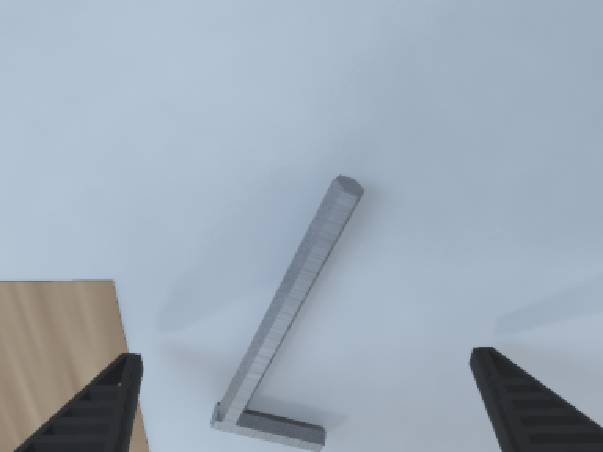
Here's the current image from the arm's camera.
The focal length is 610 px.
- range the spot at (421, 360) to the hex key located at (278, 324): 3.9 cm
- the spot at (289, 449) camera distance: 16.7 cm
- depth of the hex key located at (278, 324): 13.1 cm
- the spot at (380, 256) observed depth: 12.8 cm
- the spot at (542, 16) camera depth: 10.1 cm
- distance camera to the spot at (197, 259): 12.7 cm
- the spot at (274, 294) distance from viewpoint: 13.3 cm
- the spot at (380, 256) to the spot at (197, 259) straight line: 3.8 cm
